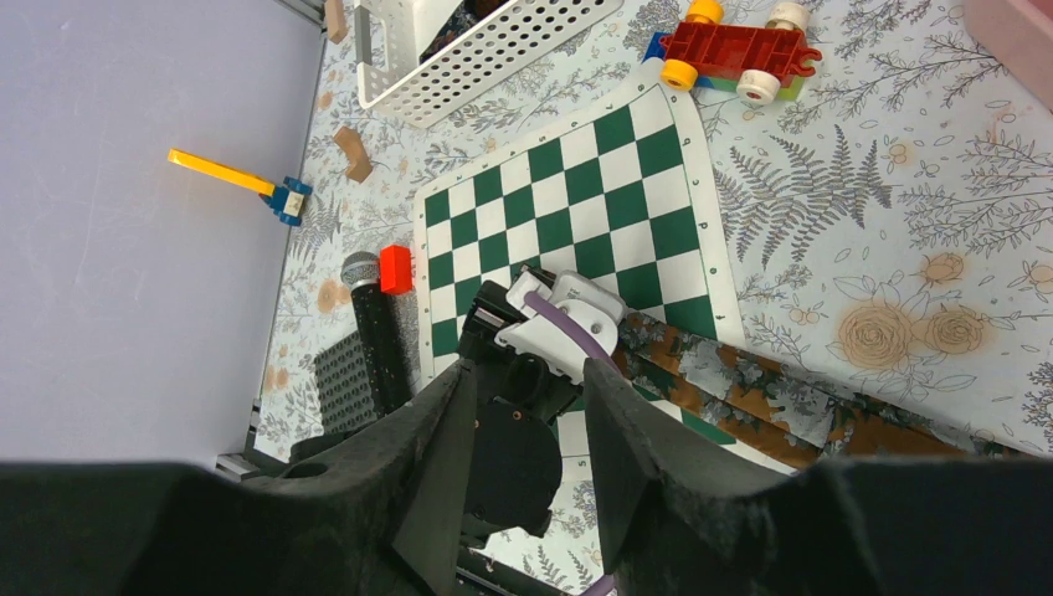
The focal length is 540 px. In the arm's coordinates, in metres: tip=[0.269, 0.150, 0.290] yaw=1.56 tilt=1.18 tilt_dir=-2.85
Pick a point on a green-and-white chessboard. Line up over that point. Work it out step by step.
Green-and-white chessboard: at (586, 199)
Going straight down, the gripper lands at: (766, 397)
Offset right in the picture ≈ -0.142 m
Offset up in the picture ≈ 0.181 m
Picture right, in the arm's axes = (cos(yaw), sin(yaw)) = (cos(1.56), sin(1.56)) = (0.011, 1.000)
Picture up, in the arm's axes = (-sin(yaw), cos(yaw)) = (-1.000, 0.011)
Move = offset right × picture right + offset up × picture up = -0.142 × (0.011, 1.000) + 0.181 × (-1.000, 0.011) = (-0.183, -0.140) m
Goal = tip + move = (0.269, 0.150) + (-0.183, -0.140) = (0.086, 0.010) m
Distance to move = √((-0.183)² + (-0.140)²) = 0.230 m
Lined up before moving (within 0.02 m)? 0.230 ≥ 0.02, so no
